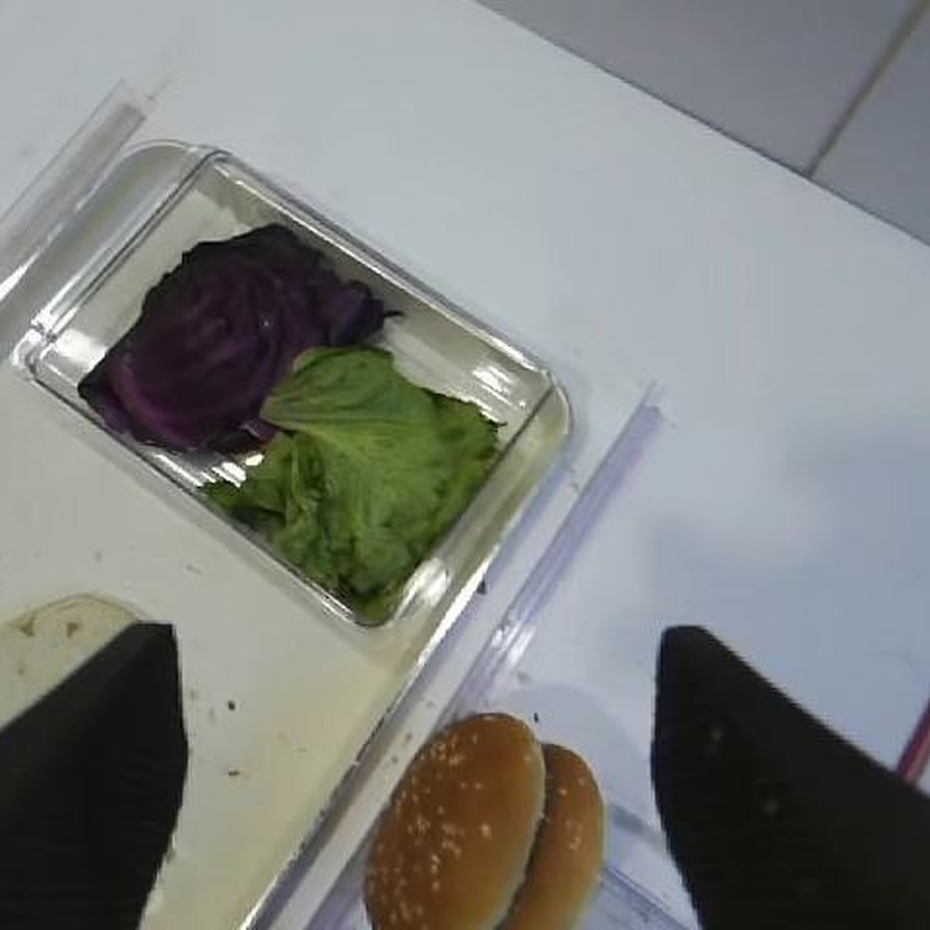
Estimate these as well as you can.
Q: What is the lateral distance, with direction, from the gripper tips to the lettuce (cm)? Tell me briefly.
A: Just about 2.0 centimetres left.
Q: Along the viewing direction, how far away is the lettuce (cm)? Tell me briefly.
A: Somewhere near 40.2 centimetres.
